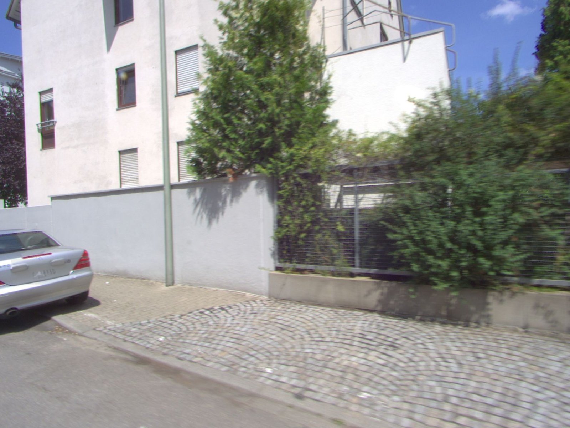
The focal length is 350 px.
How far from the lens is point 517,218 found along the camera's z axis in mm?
3658

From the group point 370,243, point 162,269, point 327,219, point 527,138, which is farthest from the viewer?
point 162,269

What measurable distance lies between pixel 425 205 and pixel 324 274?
1.87m

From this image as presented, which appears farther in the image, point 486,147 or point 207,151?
point 207,151

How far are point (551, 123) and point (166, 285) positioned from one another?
264 inches

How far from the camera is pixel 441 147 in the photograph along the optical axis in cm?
444

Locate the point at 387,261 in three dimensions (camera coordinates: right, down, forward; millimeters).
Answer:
(1579, 704, 5329)

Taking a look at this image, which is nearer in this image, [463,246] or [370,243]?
[463,246]

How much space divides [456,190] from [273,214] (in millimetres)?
2945

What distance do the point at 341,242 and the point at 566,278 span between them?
290cm

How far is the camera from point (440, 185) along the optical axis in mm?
4117

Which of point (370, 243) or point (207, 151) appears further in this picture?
point (207, 151)

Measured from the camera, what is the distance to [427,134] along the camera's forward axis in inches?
173

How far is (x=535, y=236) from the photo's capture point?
4.35 meters

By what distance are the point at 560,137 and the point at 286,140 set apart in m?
3.93

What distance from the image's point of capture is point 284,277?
5.69m

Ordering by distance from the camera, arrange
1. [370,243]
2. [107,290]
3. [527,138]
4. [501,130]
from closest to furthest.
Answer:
[527,138] → [501,130] → [370,243] → [107,290]

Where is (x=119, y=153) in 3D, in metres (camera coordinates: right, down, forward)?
(-5.67, -2.00, 12.26)

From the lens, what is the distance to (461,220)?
4.14m

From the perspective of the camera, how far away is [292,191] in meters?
5.86

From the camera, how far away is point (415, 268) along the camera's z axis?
14.0 feet

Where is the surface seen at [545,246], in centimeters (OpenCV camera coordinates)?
(334, 41, 434)

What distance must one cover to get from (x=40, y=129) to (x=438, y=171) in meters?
15.8
